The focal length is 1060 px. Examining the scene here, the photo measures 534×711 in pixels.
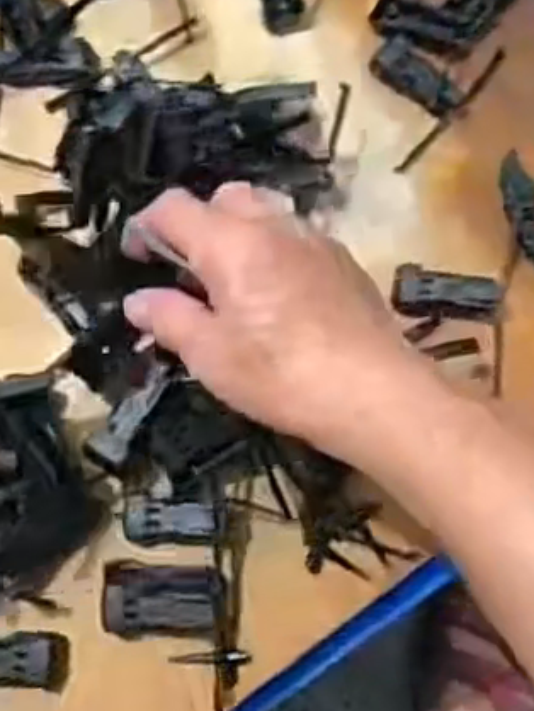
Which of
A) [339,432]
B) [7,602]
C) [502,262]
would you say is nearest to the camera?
[339,432]

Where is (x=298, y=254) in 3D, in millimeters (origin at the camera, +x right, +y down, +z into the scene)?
(11, -36, 373)

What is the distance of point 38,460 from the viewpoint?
45.0cm

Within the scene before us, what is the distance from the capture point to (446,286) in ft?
1.542

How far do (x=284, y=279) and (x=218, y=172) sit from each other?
13.3cm

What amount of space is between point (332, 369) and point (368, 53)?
0.234m

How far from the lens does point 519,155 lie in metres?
0.499

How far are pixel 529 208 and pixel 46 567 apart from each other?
10.59 inches

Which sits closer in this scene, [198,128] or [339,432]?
[339,432]

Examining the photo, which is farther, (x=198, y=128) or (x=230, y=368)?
(x=198, y=128)

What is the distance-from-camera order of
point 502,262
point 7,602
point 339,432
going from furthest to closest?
1. point 502,262
2. point 7,602
3. point 339,432

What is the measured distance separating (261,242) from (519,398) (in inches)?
6.15

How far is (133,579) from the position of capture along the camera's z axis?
0.431 metres

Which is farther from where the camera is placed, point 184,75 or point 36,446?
point 184,75

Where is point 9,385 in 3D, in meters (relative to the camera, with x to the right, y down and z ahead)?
(-0.110, 0.012, 0.451)

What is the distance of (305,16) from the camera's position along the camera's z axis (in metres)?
0.522

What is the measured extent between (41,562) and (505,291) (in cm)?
23.7

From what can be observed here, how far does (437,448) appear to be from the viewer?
12.37 inches

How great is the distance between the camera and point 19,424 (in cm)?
45.0

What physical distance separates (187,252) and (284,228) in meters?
0.037

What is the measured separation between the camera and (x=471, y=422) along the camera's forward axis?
12.75 inches

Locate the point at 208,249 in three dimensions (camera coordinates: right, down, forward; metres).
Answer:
(-0.021, -0.038, 0.379)

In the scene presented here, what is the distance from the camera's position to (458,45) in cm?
50.8
